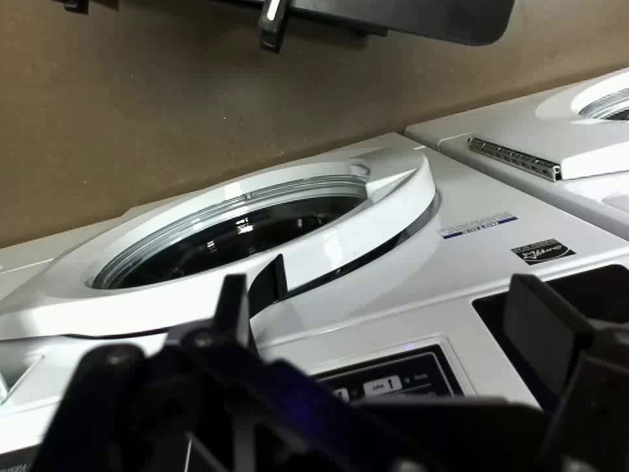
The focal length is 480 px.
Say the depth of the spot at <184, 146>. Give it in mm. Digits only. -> 1190
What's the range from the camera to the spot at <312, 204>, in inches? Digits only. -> 30.9
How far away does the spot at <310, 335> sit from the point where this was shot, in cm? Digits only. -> 38.2
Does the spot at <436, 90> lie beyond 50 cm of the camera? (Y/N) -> Y
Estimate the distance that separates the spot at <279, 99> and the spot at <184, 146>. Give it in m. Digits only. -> 0.264
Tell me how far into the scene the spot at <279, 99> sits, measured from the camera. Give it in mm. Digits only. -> 1178
